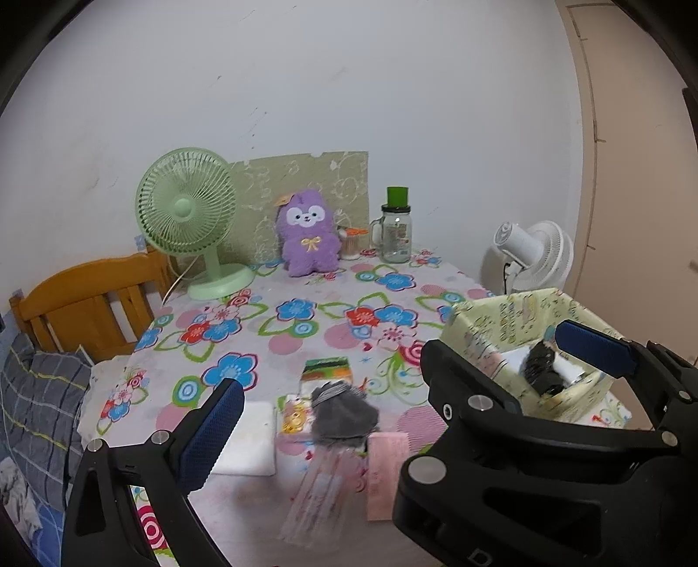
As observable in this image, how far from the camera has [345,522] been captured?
16.8 centimetres

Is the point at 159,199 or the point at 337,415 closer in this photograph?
the point at 337,415

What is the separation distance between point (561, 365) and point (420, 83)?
78.6cm

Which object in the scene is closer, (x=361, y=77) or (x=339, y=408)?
(x=339, y=408)

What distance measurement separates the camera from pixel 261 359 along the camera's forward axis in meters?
0.358

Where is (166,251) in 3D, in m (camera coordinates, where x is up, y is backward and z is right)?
(0.108, -0.437, -0.370)

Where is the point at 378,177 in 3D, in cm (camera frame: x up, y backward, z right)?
(35.3, -68.3, 7.2)

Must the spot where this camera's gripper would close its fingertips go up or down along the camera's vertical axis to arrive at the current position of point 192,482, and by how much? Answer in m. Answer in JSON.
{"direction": "down", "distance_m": 0.023}

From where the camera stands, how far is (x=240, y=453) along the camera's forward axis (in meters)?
0.205

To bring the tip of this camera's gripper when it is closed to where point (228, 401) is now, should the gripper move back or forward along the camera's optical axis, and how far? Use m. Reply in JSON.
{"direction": "back", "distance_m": 0.035}

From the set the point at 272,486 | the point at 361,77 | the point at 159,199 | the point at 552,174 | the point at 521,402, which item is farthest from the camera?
the point at 552,174

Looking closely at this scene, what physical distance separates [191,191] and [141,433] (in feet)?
1.302

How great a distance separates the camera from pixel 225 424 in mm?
90

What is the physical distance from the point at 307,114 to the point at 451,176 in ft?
1.521

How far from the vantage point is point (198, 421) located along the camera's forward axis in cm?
7.7

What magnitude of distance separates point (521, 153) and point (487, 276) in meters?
0.511

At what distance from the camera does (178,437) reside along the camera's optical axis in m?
0.067

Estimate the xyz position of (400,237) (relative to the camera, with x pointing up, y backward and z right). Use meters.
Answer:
(0.162, -0.626, 0.117)

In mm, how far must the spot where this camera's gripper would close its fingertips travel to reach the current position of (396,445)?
147

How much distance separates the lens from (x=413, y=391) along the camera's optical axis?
300 mm

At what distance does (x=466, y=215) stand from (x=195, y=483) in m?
0.927

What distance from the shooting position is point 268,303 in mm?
504

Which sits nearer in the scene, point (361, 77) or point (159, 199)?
point (159, 199)

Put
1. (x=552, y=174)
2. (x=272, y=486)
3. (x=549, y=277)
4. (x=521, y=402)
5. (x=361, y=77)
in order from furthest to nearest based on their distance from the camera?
(x=552, y=174) → (x=549, y=277) → (x=361, y=77) → (x=272, y=486) → (x=521, y=402)

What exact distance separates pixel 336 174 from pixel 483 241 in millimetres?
569

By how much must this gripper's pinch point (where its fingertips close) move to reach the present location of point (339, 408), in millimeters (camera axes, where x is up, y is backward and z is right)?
(-53, -86, -11)

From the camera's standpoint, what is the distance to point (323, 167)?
0.638 metres
